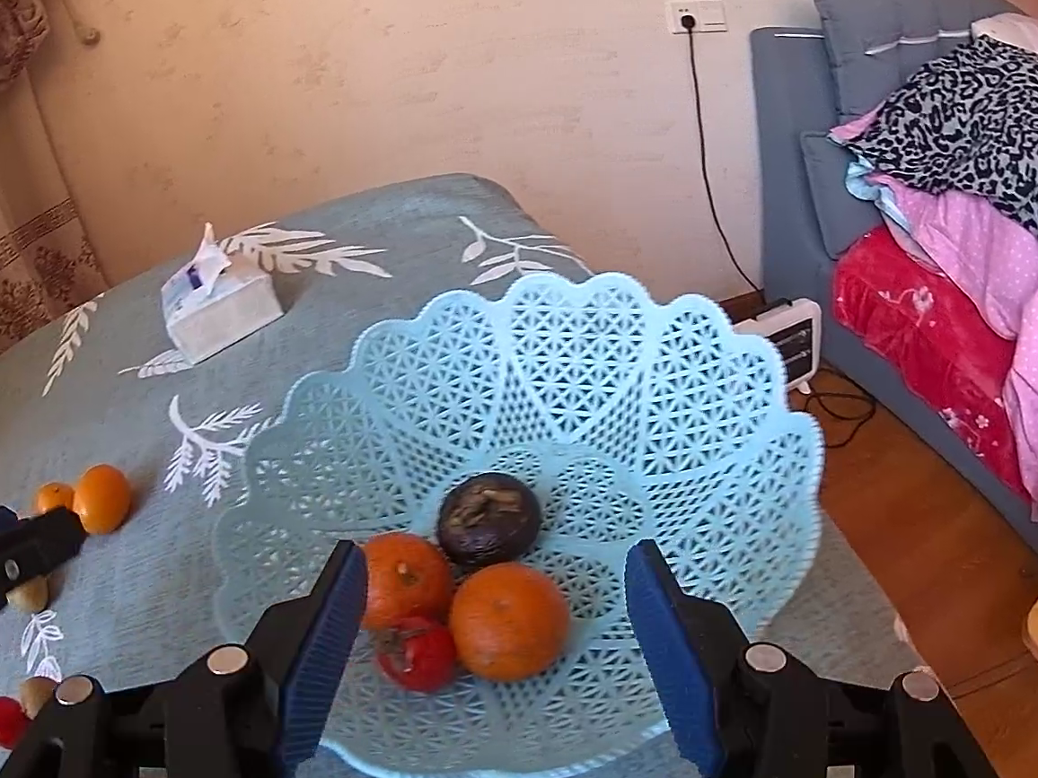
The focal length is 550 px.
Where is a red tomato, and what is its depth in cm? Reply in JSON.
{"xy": [415, 650], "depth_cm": 15.7}
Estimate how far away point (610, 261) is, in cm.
137.5
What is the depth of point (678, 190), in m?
1.304
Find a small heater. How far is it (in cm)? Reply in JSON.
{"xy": [789, 321], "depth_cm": 119.1}
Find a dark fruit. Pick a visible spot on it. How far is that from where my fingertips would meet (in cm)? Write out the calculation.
Where the fingertips would meet: at (495, 567), depth ≈ 12.9 cm
Dark fruit: at (489, 520), depth ≈ 19.8 cm
Ahead = object depth − fingertip depth = 19.8 − 12.9 = 6.9 cm
Right of the fingertips ≈ -0.1 cm
Down from the fingertips ≈ 0.2 cm
Total distance = √(ahead² + right² + down²) = √(6.9² + (-0.1)² + 0.2²) = 6.9 cm
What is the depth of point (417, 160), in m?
1.123
